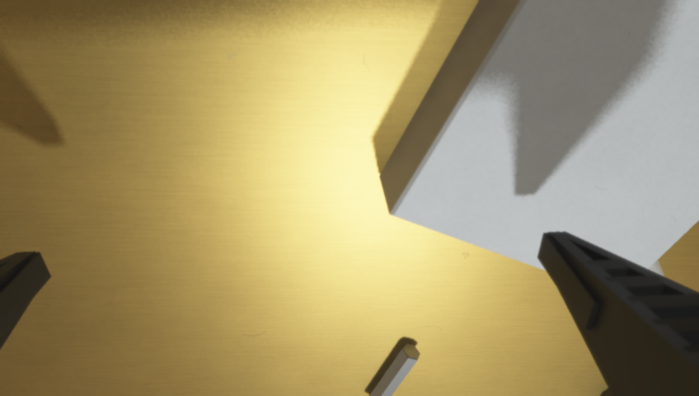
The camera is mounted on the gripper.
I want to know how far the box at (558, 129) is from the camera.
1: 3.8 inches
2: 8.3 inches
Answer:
1
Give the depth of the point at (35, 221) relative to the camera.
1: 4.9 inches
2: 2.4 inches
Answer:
1
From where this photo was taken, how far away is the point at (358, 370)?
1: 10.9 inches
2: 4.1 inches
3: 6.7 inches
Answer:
3
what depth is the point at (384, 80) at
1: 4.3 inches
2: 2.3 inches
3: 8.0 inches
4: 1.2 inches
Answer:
1
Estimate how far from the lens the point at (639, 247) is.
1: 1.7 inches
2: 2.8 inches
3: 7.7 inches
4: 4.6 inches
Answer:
4
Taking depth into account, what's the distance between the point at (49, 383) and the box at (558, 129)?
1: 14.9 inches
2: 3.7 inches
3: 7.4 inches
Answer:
3
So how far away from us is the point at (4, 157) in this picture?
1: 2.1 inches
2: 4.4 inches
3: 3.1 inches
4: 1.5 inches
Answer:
2
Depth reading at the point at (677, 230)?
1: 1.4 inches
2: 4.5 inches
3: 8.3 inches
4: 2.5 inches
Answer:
2
